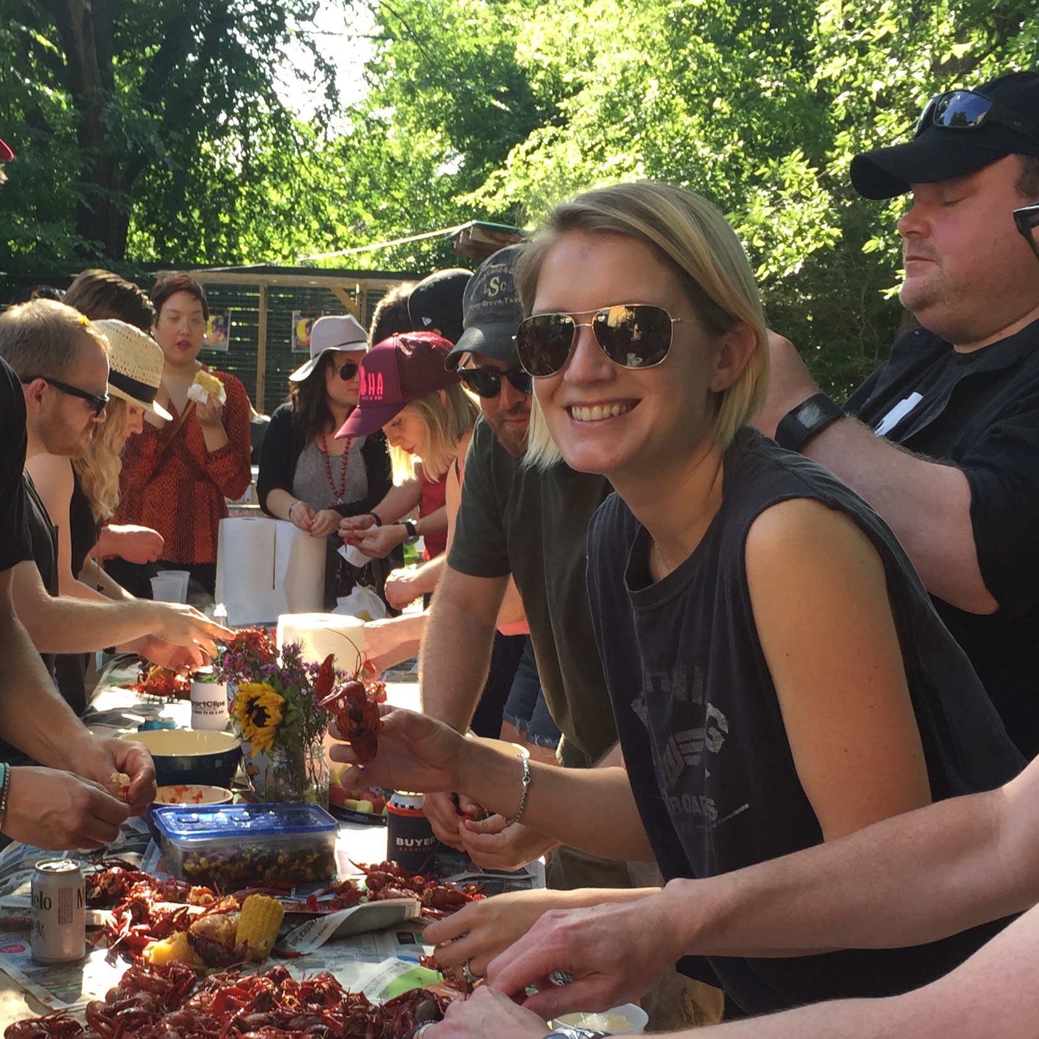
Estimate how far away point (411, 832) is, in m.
3.385
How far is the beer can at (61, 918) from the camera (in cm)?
279.3
